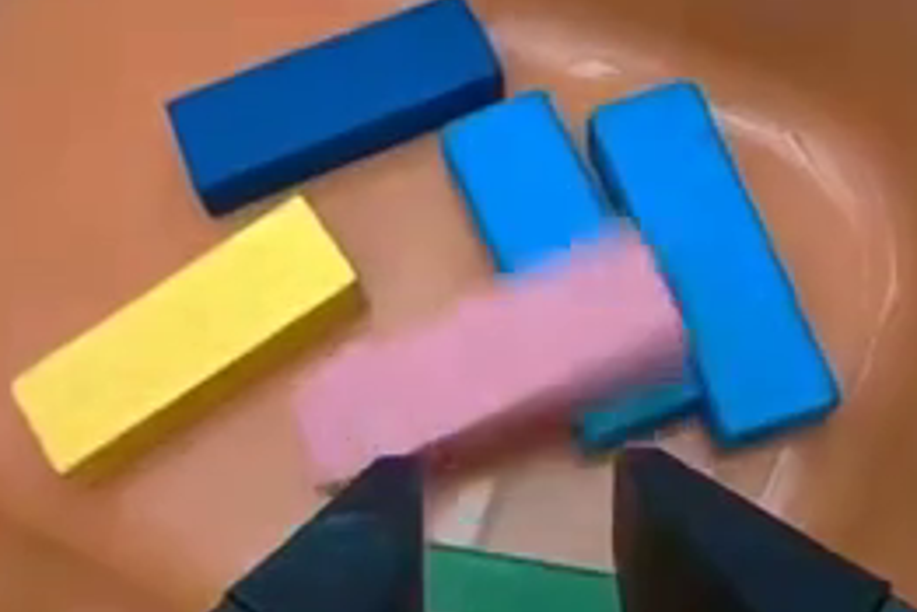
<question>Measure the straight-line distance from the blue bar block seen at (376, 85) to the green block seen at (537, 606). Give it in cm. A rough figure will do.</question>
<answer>12 cm</answer>
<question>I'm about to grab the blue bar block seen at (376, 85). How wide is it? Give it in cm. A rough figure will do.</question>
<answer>3 cm</answer>
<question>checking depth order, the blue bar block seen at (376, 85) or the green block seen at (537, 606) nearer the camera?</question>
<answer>the green block</answer>
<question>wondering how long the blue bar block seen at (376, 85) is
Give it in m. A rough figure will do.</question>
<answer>0.07 m</answer>
